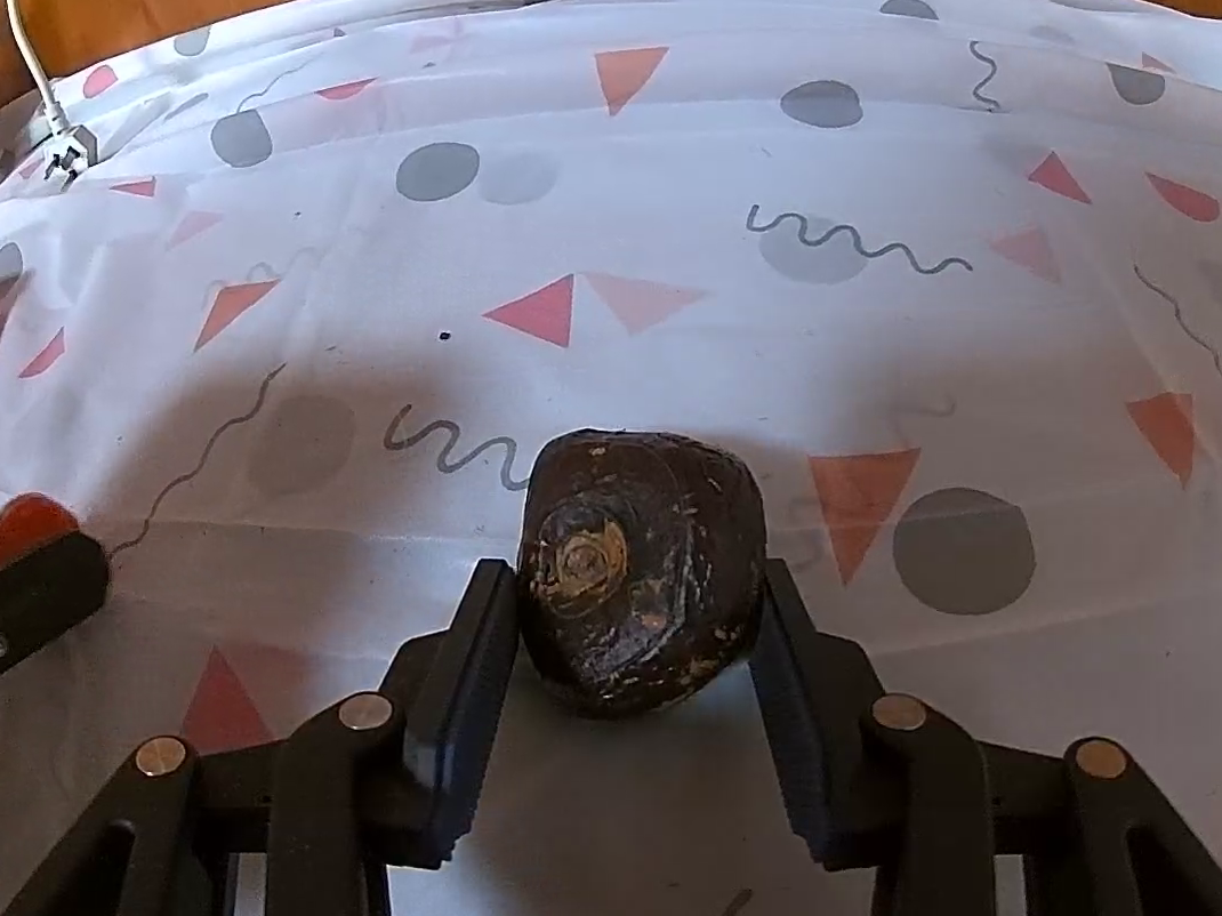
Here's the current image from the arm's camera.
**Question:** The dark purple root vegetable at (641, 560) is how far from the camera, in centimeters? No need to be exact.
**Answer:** About 10 cm.

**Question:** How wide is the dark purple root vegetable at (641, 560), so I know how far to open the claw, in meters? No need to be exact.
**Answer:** Best guess: 0.04 m.

